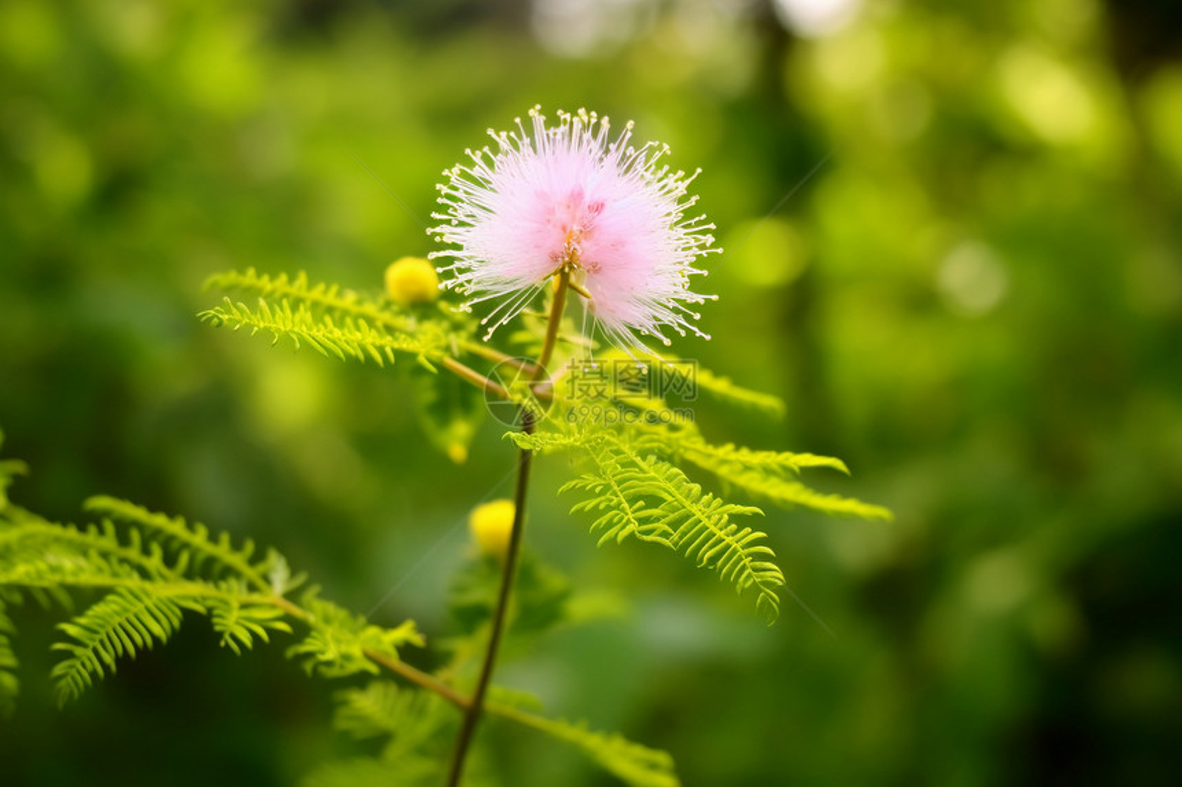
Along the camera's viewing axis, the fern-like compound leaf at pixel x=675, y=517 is 112 millimetres out.
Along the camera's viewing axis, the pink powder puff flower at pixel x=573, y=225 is 132 millimetres out.
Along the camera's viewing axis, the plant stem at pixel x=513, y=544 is 130 millimetres out.
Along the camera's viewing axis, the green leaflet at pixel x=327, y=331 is 116 millimetres out.
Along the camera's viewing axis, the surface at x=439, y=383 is 147 millimetres out.
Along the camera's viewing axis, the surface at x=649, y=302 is 137 millimetres out.
